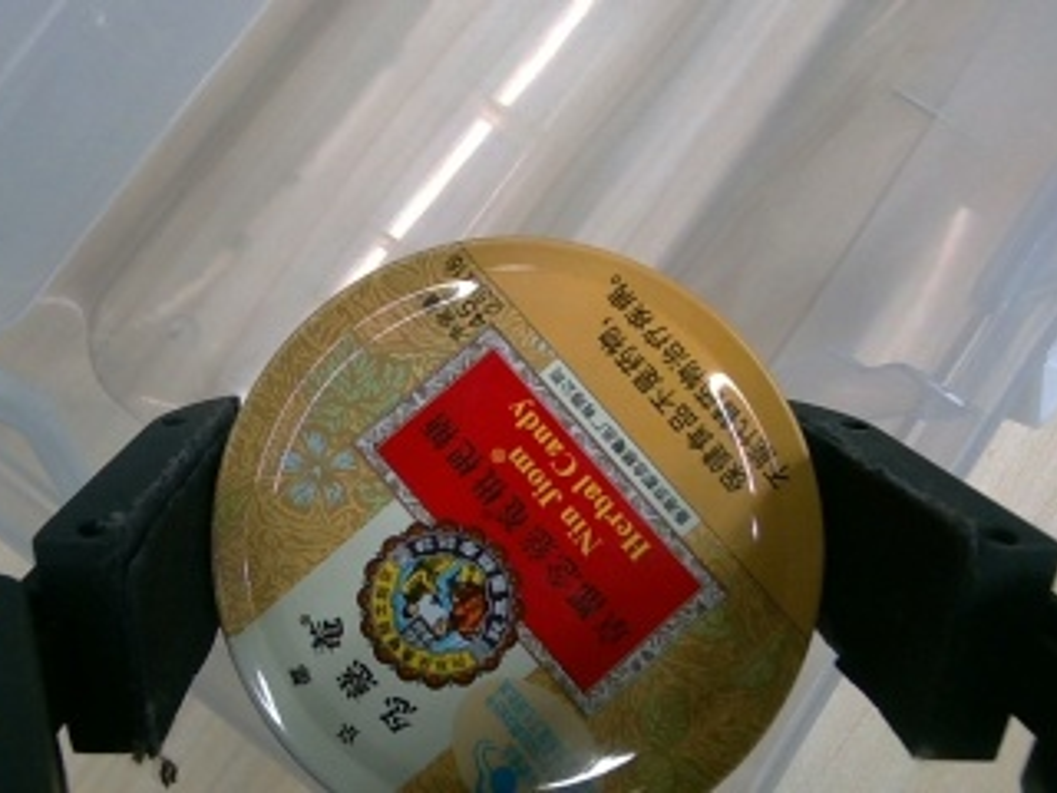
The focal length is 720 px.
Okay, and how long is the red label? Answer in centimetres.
3.4
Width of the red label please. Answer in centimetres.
1.3
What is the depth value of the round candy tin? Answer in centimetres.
7.6
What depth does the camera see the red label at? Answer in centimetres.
7.7
